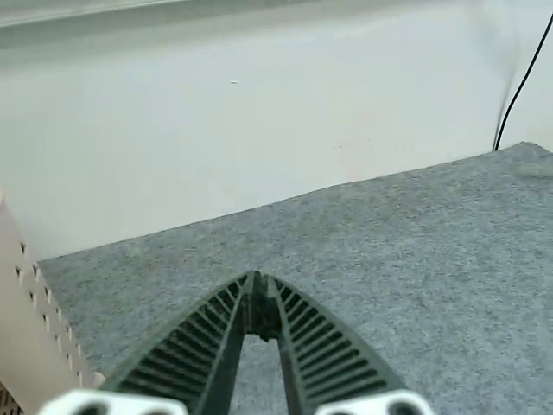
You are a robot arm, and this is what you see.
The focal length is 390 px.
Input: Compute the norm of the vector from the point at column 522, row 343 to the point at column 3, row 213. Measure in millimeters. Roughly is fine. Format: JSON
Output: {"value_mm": 329}
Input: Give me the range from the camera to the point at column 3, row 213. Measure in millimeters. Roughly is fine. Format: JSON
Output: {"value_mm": 205}
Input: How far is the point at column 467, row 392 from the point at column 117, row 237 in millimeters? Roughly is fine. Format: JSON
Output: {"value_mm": 397}
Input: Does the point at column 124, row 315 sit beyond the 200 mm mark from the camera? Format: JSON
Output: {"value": true}
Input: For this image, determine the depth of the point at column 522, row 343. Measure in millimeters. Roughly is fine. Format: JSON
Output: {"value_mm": 268}
